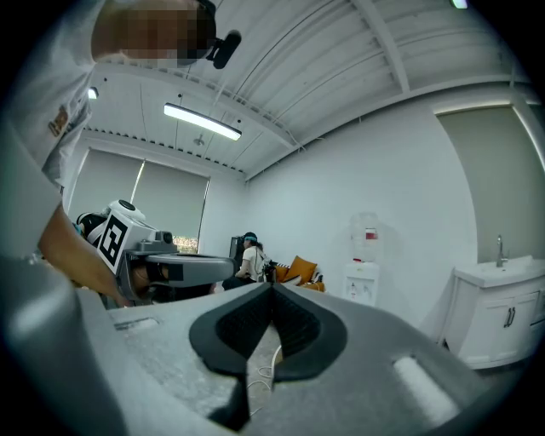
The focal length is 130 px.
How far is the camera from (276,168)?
285.0 centimetres

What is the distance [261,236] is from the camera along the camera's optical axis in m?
2.759

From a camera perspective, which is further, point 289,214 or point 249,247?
point 289,214

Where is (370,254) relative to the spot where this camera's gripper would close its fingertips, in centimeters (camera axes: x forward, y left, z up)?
(89.4, -86.9, -27.9)

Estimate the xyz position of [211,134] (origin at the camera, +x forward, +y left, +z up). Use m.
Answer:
(2.141, 1.267, 1.664)

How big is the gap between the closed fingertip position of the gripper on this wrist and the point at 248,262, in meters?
1.661

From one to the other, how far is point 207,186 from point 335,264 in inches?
133.96

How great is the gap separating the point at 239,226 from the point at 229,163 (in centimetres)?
176.7

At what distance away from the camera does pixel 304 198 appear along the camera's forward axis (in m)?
2.058

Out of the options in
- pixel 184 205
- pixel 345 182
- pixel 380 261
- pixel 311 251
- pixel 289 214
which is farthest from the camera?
pixel 184 205

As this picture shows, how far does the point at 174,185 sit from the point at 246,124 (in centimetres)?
224.5

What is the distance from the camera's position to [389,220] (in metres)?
1.084

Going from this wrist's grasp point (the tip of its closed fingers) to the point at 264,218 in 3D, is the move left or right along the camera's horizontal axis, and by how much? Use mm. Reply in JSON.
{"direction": "left", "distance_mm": 235}

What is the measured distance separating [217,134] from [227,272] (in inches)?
113.58

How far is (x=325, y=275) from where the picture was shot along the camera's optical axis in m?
1.522

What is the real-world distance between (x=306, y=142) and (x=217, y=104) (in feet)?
5.080

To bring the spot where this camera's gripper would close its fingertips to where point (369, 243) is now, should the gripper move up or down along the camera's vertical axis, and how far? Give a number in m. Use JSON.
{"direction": "down", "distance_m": 0.175}

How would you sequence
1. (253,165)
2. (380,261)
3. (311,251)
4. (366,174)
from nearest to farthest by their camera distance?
1. (380,261)
2. (366,174)
3. (311,251)
4. (253,165)

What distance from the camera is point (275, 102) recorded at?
5.044 feet

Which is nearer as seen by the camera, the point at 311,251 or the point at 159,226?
the point at 311,251

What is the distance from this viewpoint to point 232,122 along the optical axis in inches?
74.49

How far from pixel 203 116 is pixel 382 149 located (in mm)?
2368

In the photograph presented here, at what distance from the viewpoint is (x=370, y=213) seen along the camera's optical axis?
1.059 meters

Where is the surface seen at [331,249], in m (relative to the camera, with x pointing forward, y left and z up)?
(1.543, -0.715, -0.398)

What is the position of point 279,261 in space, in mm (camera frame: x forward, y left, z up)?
(2204, -75, -777)

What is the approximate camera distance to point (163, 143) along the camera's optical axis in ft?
7.167
